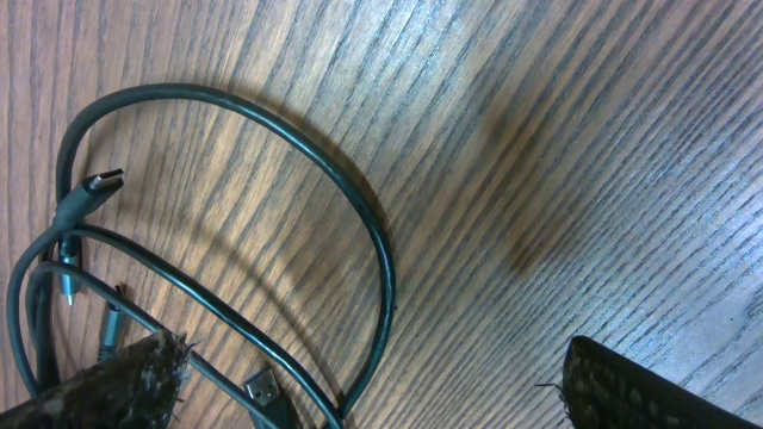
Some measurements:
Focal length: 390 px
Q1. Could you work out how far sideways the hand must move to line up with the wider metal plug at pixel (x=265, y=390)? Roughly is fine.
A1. 0.05 m left

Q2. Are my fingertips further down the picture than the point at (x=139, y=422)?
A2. no

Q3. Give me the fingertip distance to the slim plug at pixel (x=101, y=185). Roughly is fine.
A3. 0.11 m

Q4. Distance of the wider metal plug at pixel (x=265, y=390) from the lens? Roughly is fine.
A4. 0.16 m

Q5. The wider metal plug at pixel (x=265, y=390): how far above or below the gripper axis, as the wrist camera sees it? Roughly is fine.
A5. 0.07 m down

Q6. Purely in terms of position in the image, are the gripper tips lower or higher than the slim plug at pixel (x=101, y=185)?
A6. lower

